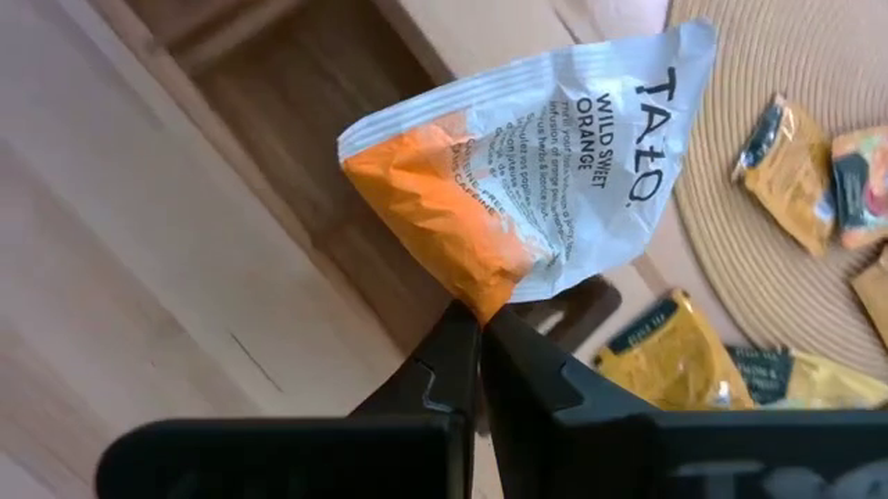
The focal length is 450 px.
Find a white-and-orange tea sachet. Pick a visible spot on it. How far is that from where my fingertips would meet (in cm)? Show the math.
Where the fingertips would meet: pixel (485, 322), depth ~ 10.9 cm
White-and-orange tea sachet: pixel (533, 180), depth ~ 9.5 cm
Ahead = object depth - fingertip depth = 9.5 - 10.9 = -1.4 cm
Right of the fingertips ~ 0.9 cm
Down from the fingertips ~ -3.2 cm
Total distance = sqrt(ahead**2 + right**2 + down**2) = sqrt((-1.4)**2 + 0.9**2 + (-3.2)**2) = 3.6 cm
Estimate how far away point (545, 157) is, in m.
0.09
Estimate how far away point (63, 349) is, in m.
0.17
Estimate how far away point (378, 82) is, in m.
0.19
